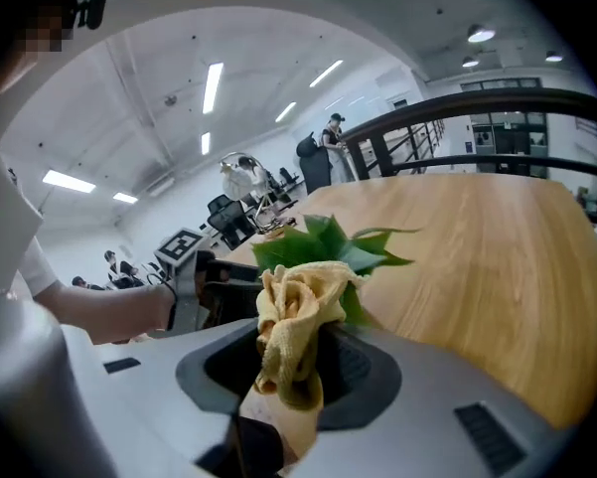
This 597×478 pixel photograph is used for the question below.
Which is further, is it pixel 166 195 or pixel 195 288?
pixel 166 195

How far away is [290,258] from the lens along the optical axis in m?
0.18

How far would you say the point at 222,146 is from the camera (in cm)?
446.1

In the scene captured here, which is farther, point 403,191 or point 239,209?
point 239,209

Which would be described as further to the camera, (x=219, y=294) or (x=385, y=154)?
(x=385, y=154)

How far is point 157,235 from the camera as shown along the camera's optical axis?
392.6 centimetres

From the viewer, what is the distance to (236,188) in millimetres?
558

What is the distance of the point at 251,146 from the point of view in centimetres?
506.1

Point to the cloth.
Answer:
(294, 310)

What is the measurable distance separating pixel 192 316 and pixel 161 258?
9.3 centimetres

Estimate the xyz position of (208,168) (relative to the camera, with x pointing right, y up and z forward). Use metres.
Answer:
(-3.129, 2.502, 4.497)

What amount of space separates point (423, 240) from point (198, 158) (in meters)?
6.03

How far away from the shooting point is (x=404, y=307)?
18.1 centimetres

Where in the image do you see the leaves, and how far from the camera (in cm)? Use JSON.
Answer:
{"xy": [322, 242], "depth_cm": 18.4}

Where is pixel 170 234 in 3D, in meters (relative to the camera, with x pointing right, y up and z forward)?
(-4.366, 0.207, 4.162)

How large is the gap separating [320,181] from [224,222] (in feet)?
4.44

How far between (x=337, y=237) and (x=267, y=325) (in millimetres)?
142

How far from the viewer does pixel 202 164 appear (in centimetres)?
435.1

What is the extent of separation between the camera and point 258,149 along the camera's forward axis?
5.22m
